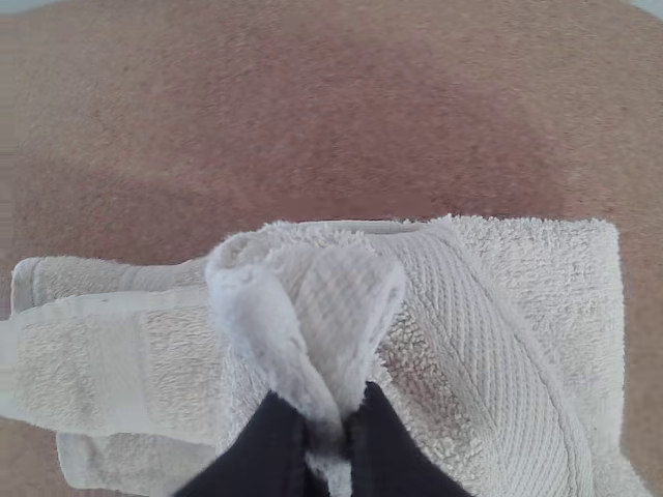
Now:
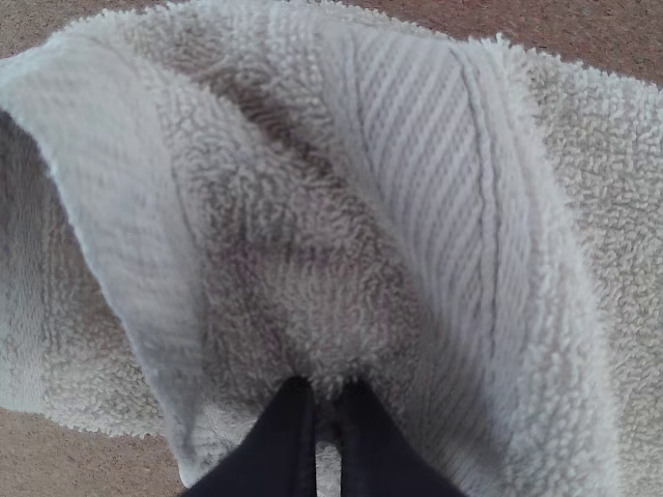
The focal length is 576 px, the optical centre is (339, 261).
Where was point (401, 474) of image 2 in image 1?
on the gripper
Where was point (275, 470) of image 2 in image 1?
on the gripper
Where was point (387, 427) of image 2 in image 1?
on the gripper
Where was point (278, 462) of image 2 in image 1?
on the gripper
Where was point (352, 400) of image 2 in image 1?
on the gripper
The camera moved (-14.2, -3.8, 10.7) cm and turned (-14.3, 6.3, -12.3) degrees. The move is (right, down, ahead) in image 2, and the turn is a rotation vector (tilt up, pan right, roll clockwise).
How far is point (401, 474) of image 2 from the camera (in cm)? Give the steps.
In image 1: it moves with the camera, so can't triangulate
Depth ≈ 5.8 cm
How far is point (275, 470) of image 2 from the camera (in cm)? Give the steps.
In image 1: it moves with the camera, so can't triangulate
Depth ≈ 5.9 cm
